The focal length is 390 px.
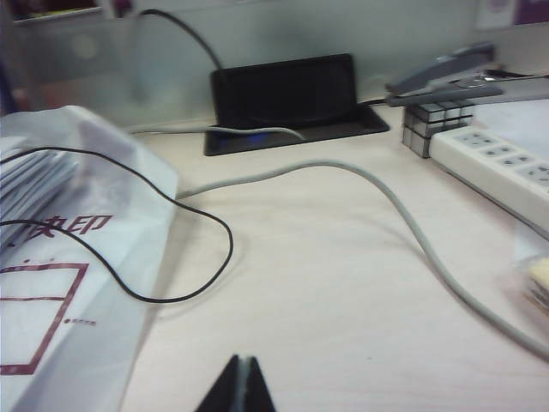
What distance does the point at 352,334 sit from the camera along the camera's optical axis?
26.8 centimetres

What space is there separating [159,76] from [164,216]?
339mm

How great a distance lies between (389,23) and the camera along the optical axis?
608mm

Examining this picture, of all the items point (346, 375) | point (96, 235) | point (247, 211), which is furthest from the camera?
point (247, 211)

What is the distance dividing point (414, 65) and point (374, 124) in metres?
0.17

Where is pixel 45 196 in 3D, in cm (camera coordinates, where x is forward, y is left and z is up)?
(37.1, 22.4, 1.0)

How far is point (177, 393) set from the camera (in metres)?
0.24

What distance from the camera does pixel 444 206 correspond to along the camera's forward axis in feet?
1.25

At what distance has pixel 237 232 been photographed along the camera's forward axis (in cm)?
37.8

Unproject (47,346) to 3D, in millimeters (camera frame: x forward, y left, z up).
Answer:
(251, 150, -89)

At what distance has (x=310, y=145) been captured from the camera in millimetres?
529

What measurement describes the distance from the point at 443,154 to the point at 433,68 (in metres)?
0.10

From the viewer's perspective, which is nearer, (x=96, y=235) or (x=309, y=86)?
(x=96, y=235)

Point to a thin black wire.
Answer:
(172, 300)

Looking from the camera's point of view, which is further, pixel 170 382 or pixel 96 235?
pixel 96 235

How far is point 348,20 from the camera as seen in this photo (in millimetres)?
599

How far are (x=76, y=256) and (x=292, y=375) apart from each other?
19.8 cm

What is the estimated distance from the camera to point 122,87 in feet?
2.00
